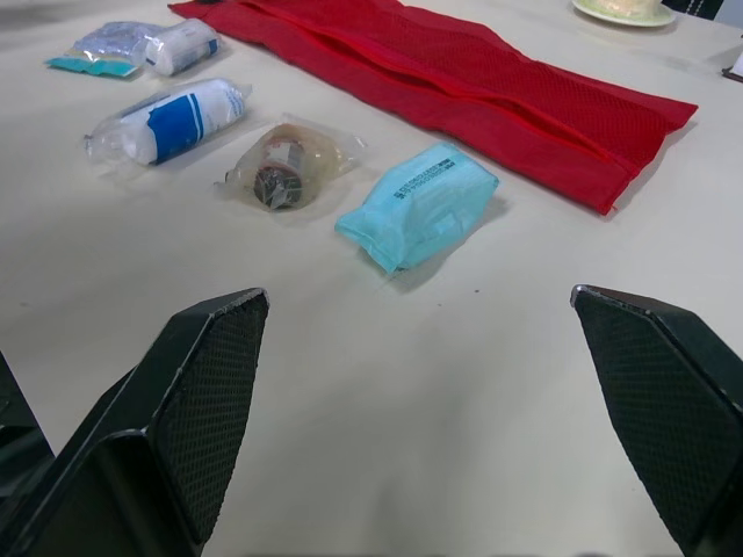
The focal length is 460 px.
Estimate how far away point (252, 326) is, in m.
0.09
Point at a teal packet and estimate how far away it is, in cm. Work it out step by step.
Position in the image: (430, 200)
Endpoints: (386, 173), (454, 242)
Apparent span = √((454 − 386)² + (242 − 173)²) = 97 px
Real span ≈ 4.9 cm
Distance from the camera = focal length × real span / apparent span = 460 × 4.9 / 97 = 23.2 cm
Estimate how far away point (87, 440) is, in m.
0.06
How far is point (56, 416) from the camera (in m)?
0.16
